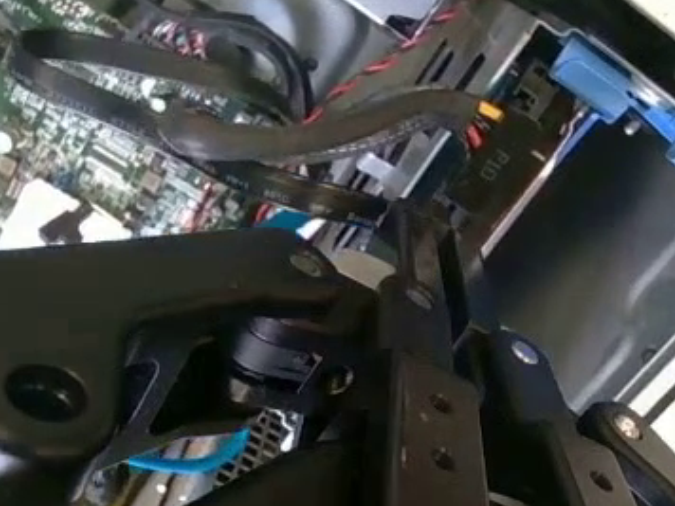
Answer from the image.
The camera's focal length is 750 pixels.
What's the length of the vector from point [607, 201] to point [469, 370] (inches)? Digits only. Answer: 5.6
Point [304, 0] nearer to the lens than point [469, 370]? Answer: Nope
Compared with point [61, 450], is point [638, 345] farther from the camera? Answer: Yep
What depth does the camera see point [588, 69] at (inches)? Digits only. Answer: 5.7
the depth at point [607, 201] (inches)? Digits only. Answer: 9.4
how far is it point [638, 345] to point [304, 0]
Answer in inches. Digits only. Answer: 7.2
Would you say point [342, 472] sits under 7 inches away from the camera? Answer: Yep
